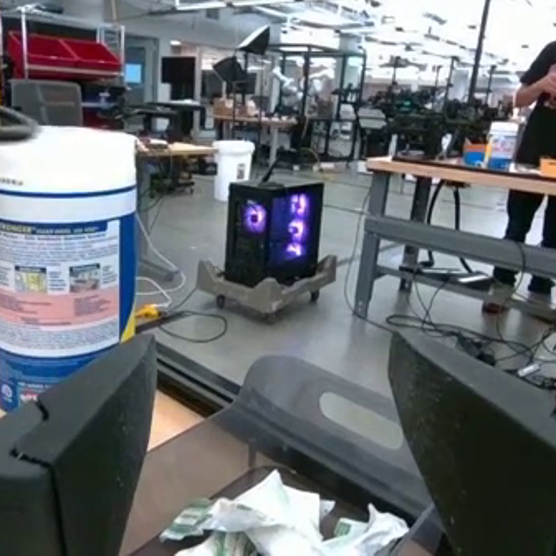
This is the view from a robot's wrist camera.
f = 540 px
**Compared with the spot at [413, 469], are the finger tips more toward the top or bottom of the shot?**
Top

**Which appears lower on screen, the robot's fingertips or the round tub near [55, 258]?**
The robot's fingertips

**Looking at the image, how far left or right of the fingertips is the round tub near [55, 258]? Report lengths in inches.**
Left by 4.6 inches

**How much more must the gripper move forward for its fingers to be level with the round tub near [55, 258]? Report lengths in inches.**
Approx. 9.2 inches

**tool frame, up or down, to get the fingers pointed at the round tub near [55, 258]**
Down

